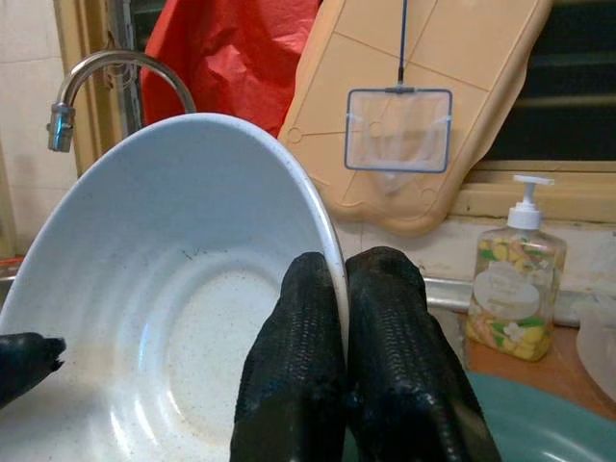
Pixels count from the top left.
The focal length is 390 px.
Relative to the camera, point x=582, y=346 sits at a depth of 14.8 in.
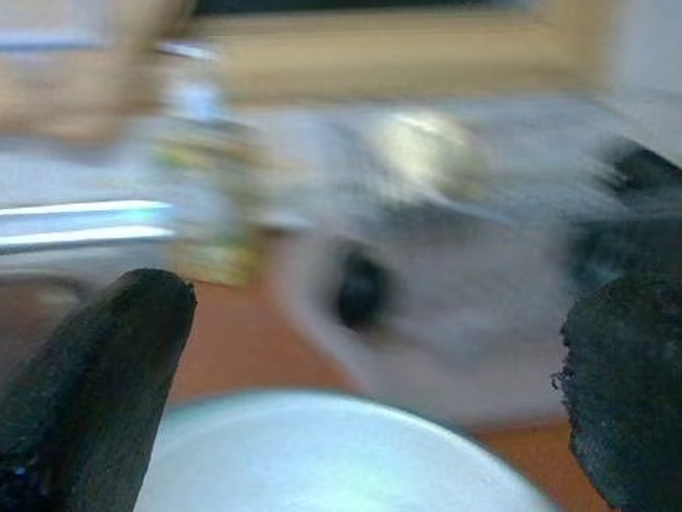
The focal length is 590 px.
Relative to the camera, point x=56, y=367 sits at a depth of 2.6 in.
